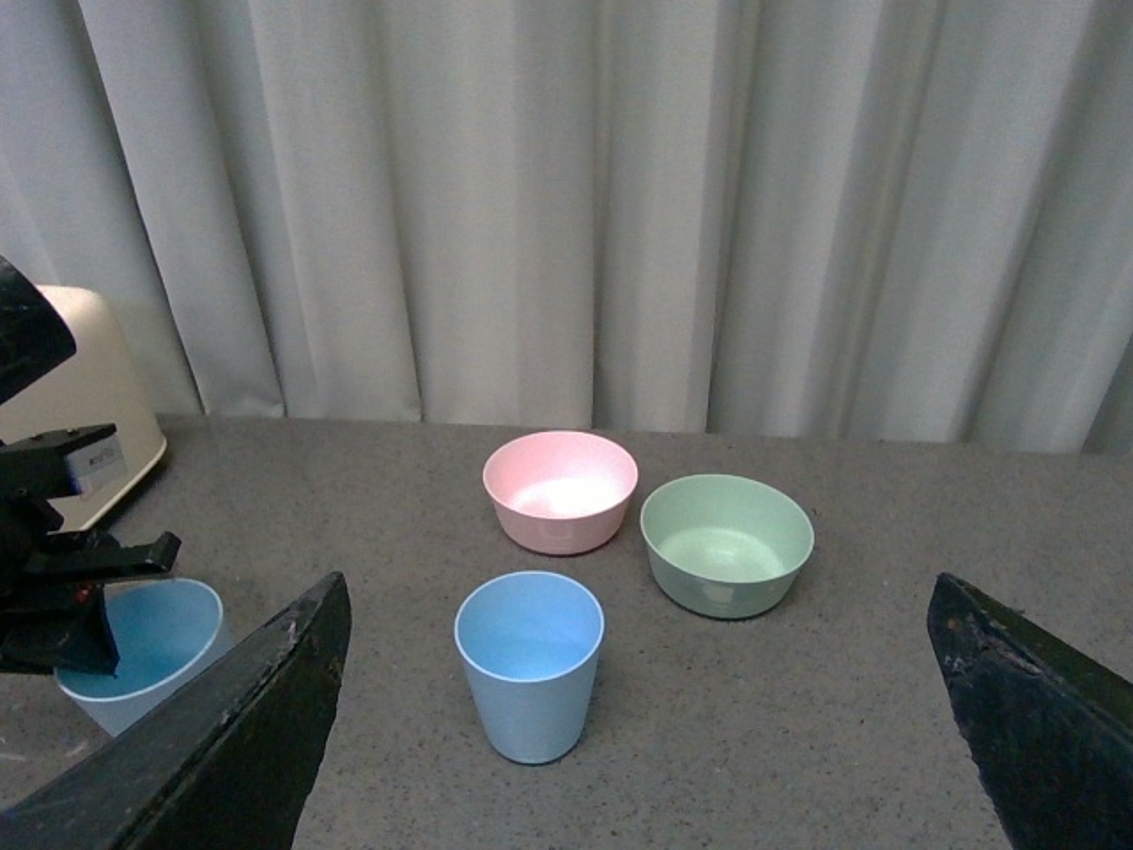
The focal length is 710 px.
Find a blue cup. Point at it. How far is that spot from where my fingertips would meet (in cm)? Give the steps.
Where the fingertips would meet: pixel (623, 591), depth ≈ 10.0 cm
Blue cup: pixel (528, 629), depth ≈ 41.3 cm
Ahead = object depth − fingertip depth = 41.3 − 10.0 = 31.3 cm
Right of the fingertips ≈ -3.1 cm
Down from the fingertips ≈ 9.2 cm
Distance = √(ahead² + right² + down²) = √(31.3² + (-3.1)² + 9.2²) = 32.8 cm
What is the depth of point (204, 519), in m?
0.575
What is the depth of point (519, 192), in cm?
57.7
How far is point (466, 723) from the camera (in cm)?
40.8
